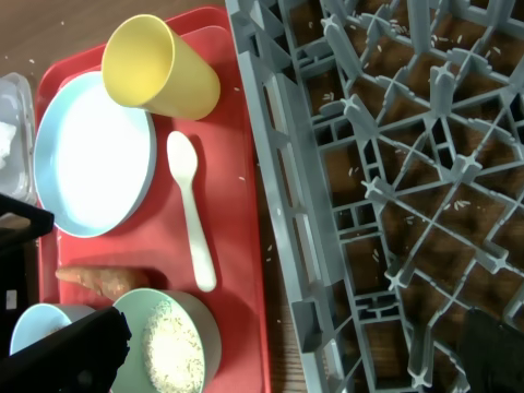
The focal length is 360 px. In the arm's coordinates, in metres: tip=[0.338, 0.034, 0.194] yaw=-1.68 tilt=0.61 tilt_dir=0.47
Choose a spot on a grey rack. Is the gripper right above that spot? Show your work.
Grey rack: pixel (448, 187)
Spot straight below the gripper: (381, 256)
Error right in the image ≈ 0.050 m
Error up in the image ≈ 0.053 m
Image right, in the arm's axes = (cos(yaw), sin(yaw)) = (cos(-1.68), sin(-1.68)) = (-0.109, -0.994)
Image up, in the arm's axes = (-sin(yaw), cos(yaw)) = (0.994, -0.109)
Move = error right · image right + error up · image up = 0.050 · (-0.109, -0.994) + 0.053 · (0.994, -0.109) = (0.047, -0.055) m
Target = tip + move = (0.338, 0.034) + (0.047, -0.055) = (0.385, -0.021) m
Distance to move = √(0.047² + (-0.055)²) = 0.072 m
Lined up (within 0.02 m)? 0.072 ≥ 0.02, so no
